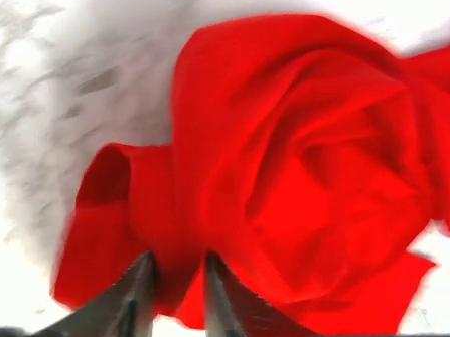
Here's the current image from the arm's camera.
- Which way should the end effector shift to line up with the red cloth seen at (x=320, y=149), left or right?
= right
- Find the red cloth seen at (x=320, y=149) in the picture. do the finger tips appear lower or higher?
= lower
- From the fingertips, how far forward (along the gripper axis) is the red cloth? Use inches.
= 5.0
